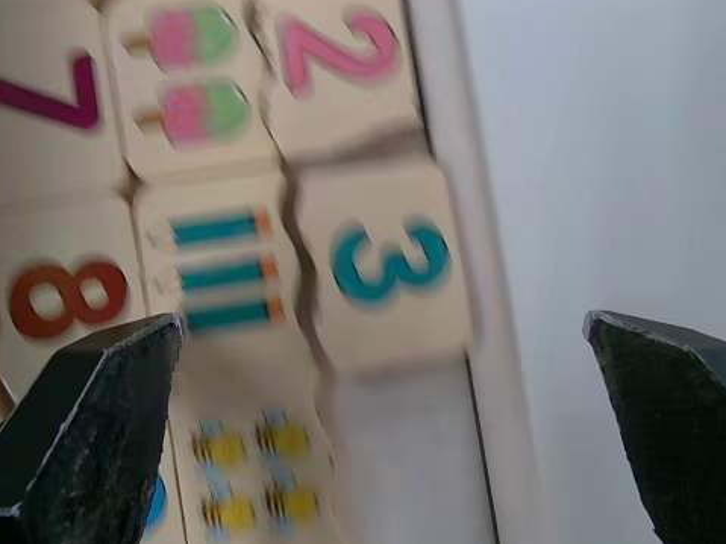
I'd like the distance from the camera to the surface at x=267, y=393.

Approx. 10.4 cm

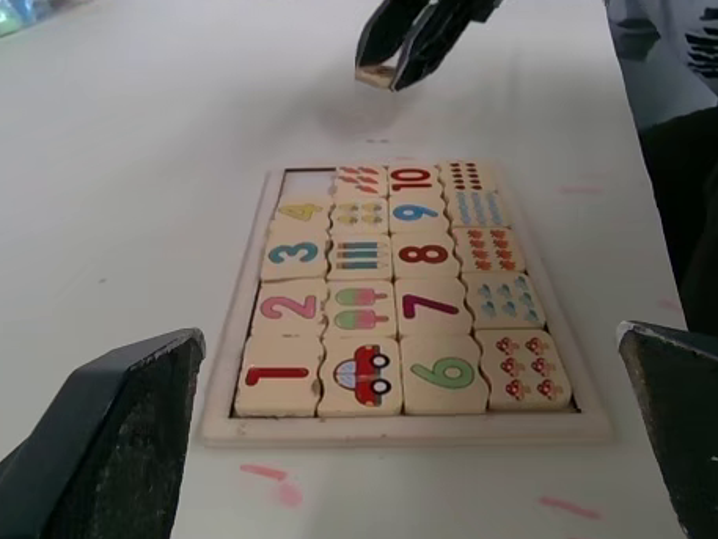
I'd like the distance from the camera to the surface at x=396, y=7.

Approx. 39.7 cm

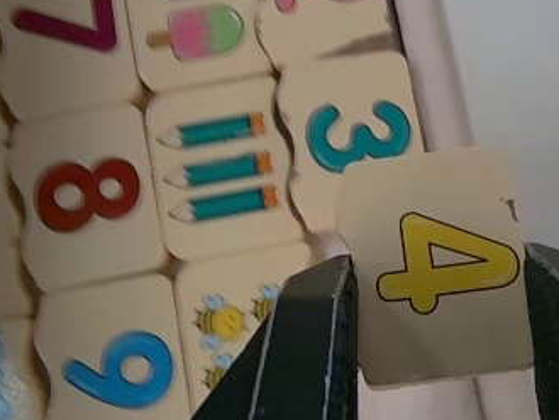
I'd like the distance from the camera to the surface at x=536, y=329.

Approx. 8.9 cm

